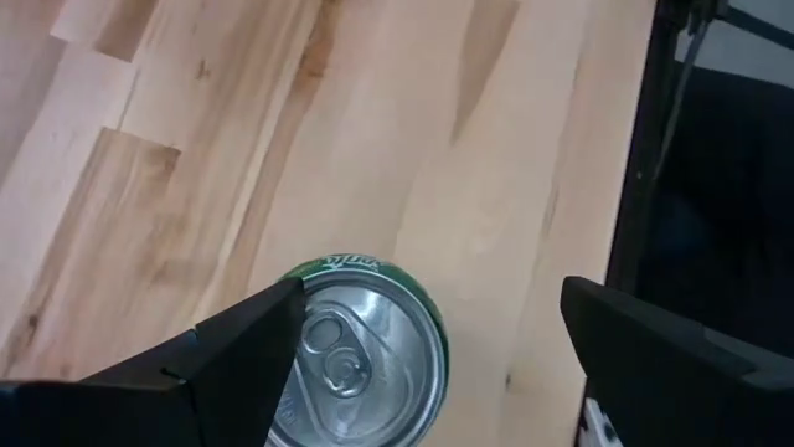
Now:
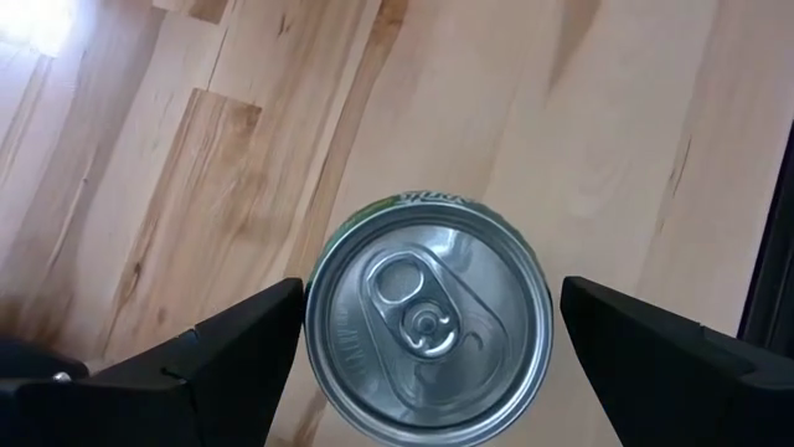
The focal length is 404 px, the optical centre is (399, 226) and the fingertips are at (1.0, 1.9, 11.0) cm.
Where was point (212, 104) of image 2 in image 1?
[124, 145]
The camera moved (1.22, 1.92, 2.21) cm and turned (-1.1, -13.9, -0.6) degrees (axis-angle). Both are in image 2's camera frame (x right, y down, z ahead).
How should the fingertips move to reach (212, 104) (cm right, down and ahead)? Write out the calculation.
Same point in image 1: (124, 145)
Lens distortion: small
Corrected for the turn = (124, 145) rotated by (1.1, 13.9, 0.6) degrees = (249, 145)
Parallax in y = 145 - 104 = 41 px
Pixels from centre = 145 - 226 = -81 px
Depth = (focal length * move down - pixels from centre * move ahead) / parallax = (404 * 1.92 - (-81) * 2.21) / 41 = (775.68 - (-179.01)) / 41 = 954.69 / 41 = 23.3 cm
Right of the camera = (x - centre x) * depth / focal length = (212 - 399) * 23.3 / 404 = -10.8 cm
Down from the camera = (y - centre y) * depth / focal length = (104 - 226) * 23.3 / 404 = -7.0 cm
Offset = (right, down, depth) - fingertips = (-10.8, -7.0, 23.3) - (1.0, 1.9, 11.0) = (-11.8, -8.9, 12.3) cm
Between the fingers? no
